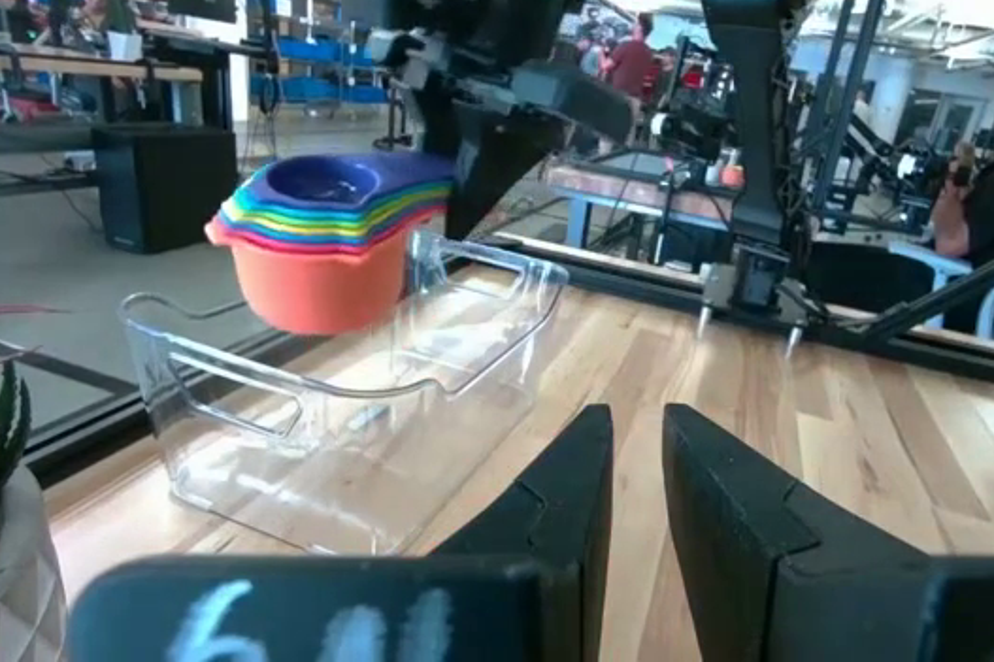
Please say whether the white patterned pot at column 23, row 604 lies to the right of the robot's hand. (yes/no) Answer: no
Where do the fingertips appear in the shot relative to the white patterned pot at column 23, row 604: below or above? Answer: above
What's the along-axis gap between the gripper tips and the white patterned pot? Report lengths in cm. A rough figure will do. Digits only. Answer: 1
